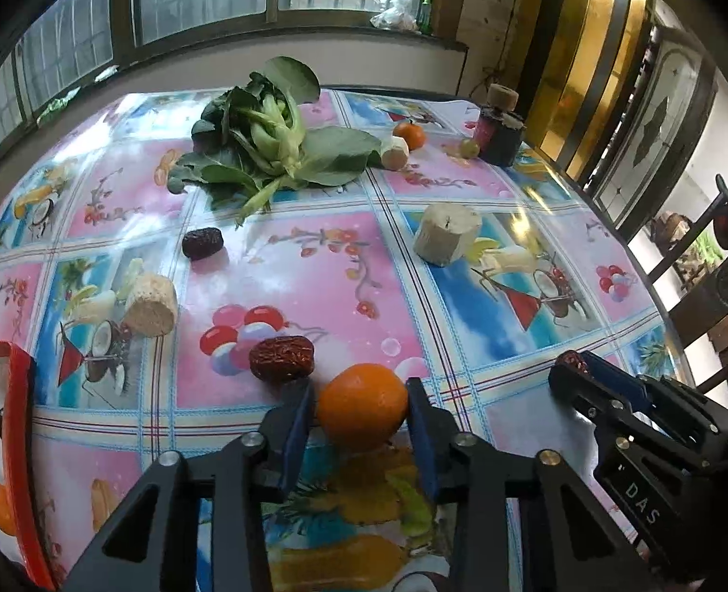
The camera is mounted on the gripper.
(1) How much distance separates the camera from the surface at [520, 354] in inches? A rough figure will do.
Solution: 6 in.
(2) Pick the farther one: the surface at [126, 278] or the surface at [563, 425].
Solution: The surface at [126, 278].
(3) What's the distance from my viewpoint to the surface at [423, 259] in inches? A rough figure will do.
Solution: 7 in.
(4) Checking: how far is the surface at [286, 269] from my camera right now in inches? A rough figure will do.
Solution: 6 in.
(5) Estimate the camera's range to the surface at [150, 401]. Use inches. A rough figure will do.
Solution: 4 in.
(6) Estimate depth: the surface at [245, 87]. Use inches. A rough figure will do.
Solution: 9 in.
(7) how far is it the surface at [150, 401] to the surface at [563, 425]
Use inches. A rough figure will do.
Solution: 8 in.
